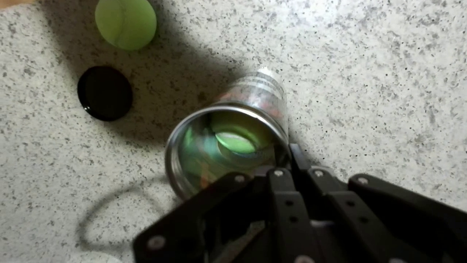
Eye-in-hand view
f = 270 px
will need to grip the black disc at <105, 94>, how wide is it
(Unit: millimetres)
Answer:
78
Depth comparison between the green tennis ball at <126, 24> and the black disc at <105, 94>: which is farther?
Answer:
black disc
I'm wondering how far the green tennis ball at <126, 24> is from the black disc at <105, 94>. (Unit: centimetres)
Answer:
12.1
